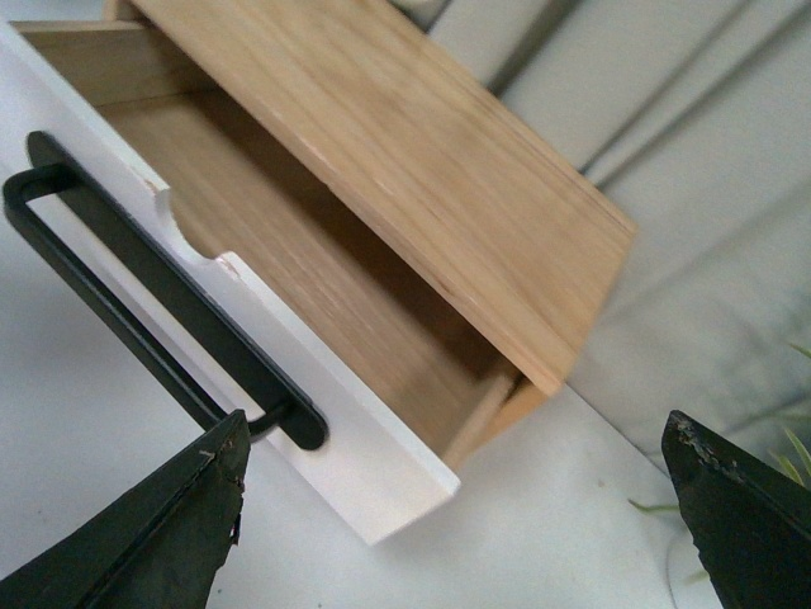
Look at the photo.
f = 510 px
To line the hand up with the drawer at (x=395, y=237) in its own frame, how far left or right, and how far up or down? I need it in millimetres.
left: 14, down: 32
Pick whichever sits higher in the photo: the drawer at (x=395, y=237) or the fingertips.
the drawer at (x=395, y=237)
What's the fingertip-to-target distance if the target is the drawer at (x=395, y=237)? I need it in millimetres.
180
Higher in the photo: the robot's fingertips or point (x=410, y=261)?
point (x=410, y=261)
